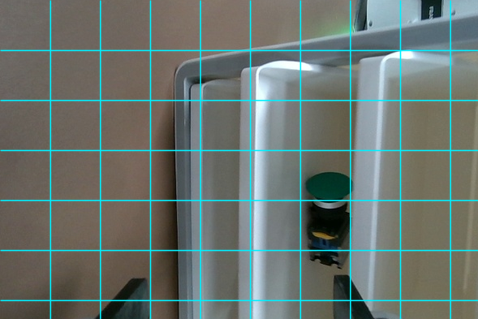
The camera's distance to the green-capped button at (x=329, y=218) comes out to 260 millimetres.
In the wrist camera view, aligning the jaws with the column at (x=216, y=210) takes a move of 27 millimetres left and 17 millimetres up.
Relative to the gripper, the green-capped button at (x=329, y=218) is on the right.
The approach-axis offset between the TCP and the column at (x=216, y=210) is 93 millimetres.
